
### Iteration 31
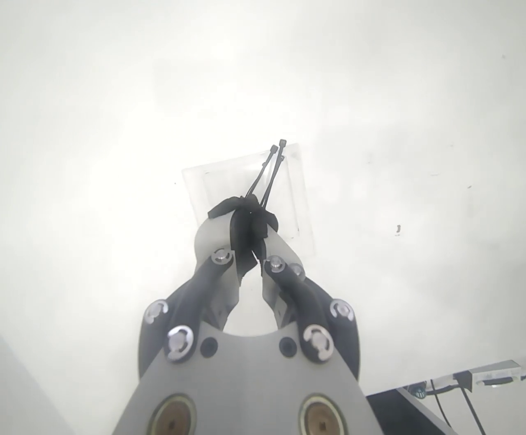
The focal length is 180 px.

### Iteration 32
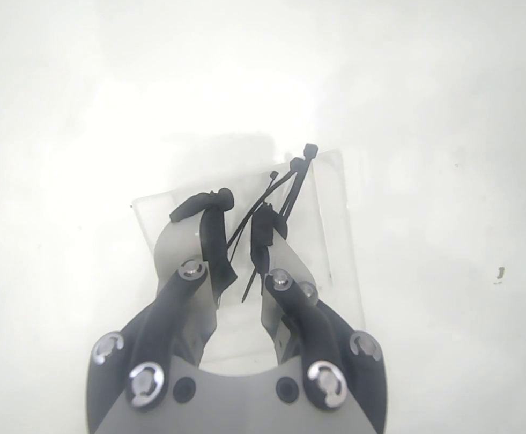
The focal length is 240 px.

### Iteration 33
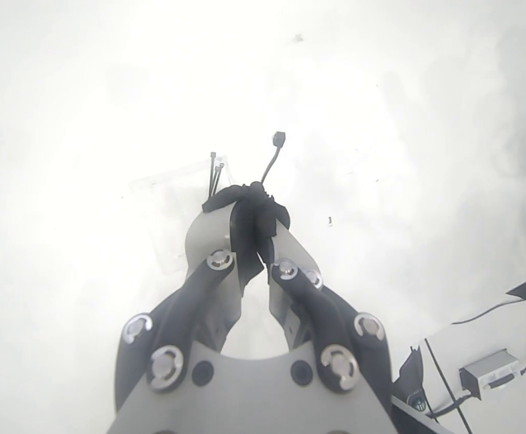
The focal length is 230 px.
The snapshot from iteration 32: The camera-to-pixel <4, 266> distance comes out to 0.163 metres.
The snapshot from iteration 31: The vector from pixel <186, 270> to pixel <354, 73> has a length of 0.257 metres.
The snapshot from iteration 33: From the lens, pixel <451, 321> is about 0.333 metres away.
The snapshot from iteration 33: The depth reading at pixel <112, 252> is 0.246 metres.
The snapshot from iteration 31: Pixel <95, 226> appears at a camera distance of 0.197 metres.
